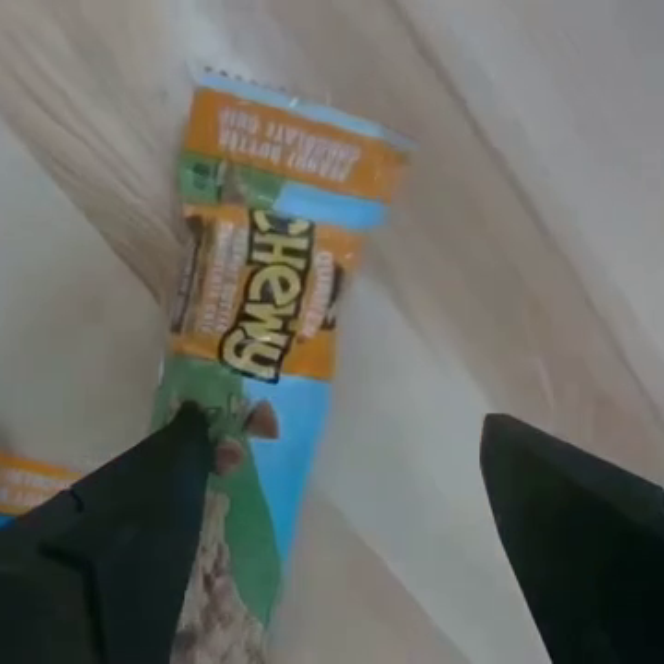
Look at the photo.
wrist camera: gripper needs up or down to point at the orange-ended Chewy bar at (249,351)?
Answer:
up
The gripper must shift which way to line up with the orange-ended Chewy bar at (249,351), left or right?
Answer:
left
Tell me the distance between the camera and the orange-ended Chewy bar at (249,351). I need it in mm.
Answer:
106 mm
